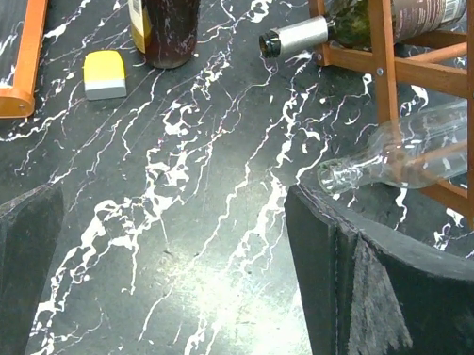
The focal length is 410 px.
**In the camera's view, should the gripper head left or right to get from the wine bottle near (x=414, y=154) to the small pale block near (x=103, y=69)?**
Left.

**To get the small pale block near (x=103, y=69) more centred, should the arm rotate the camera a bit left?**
Yes.

